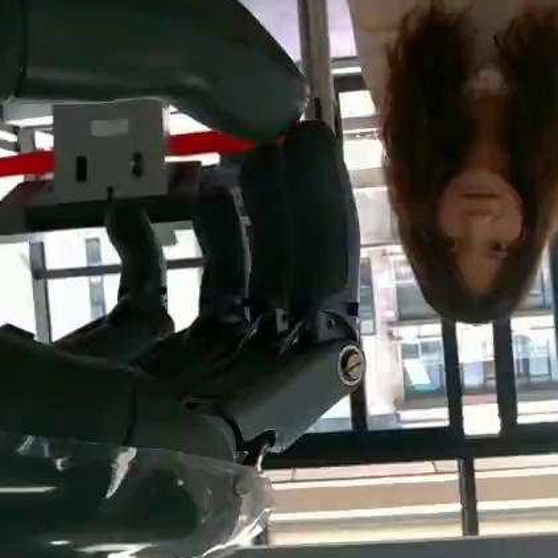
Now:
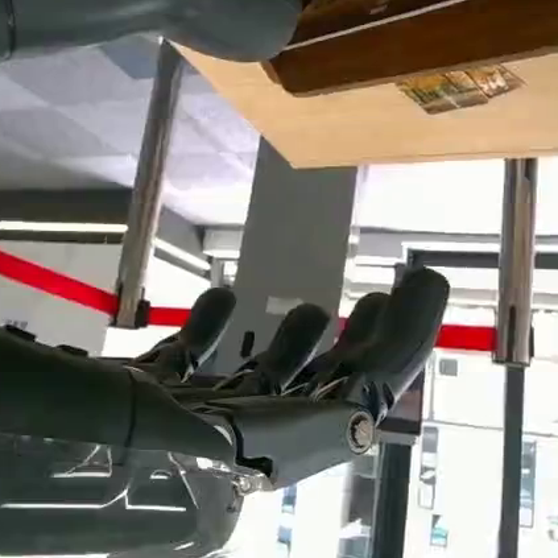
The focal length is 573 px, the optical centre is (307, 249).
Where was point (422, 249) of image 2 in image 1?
hidden
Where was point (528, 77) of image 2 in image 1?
out of view
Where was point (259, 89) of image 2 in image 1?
out of view
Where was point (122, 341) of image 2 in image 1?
out of view
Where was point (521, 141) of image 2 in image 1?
out of view
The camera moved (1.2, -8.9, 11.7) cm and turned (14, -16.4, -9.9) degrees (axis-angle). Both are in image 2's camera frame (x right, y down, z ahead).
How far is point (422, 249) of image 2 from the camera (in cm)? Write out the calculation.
Same point in image 1: hidden, so can't triangulate
Depth by eye: about 333.3 cm
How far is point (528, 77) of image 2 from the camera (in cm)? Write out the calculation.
Same point in image 1: out of view, so can't triangulate
Depth by eye: about 41.8 cm
